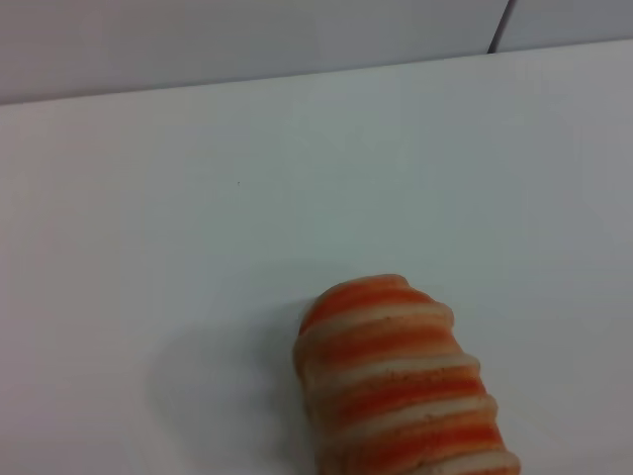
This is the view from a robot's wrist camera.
distance camera the spot at pixel x=60, y=193
[centimeters] Round it. Say it as you would aloud.
Answer:
Thirty-one centimetres
From the camera, how far is the spot at pixel x=12, y=342? [centimeters] Round it. Say it as you would aloud.
Answer:
Twenty-six centimetres
I'm trying to figure out if the spot at pixel x=141, y=287 or the loaf located at x=405, y=385 is closer to the camera. Which?
Answer:
The loaf located at x=405, y=385
Compute the depth difference, the spot at pixel x=307, y=43 minus the spot at pixel x=571, y=431. [centimeters] Round it. Say it as you would aloud.
Answer:
Nine centimetres
